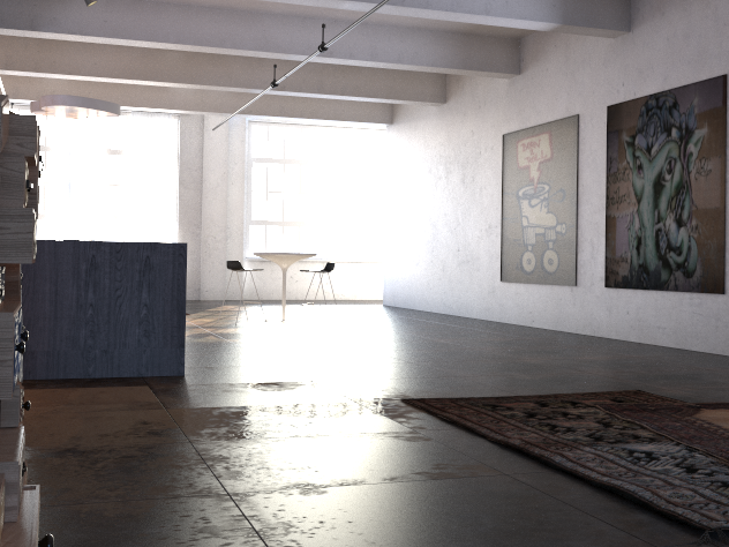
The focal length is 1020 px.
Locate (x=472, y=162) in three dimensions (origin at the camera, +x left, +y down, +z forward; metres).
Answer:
(-1.66, -1.72, 15.63)

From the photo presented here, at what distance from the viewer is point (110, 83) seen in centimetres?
1805

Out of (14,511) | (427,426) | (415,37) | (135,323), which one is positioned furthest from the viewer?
(415,37)

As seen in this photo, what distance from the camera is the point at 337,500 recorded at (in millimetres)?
3668

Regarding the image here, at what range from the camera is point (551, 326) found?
13003 mm

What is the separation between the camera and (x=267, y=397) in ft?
21.0

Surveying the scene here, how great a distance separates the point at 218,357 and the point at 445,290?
8104mm

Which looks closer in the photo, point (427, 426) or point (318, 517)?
point (318, 517)

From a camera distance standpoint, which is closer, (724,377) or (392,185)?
(724,377)

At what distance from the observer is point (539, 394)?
21.6 ft

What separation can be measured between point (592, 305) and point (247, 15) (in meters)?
5.60

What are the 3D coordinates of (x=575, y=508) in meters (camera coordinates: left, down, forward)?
(-0.73, 0.82, 3.52)

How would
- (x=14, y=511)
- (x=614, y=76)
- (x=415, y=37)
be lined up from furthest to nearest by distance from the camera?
(x=415, y=37) → (x=614, y=76) → (x=14, y=511)

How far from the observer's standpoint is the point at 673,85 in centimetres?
1037

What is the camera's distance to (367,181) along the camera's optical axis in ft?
73.9

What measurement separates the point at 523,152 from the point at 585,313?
2780 mm

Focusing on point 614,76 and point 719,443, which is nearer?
point 719,443

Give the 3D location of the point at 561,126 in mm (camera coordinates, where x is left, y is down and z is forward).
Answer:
(-2497, -1870, 12781)

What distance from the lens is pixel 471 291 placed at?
51.3 feet

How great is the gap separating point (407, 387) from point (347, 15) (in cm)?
729

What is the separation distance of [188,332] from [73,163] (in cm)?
984

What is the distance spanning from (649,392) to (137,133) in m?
16.1

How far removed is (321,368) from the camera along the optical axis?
8.09 meters
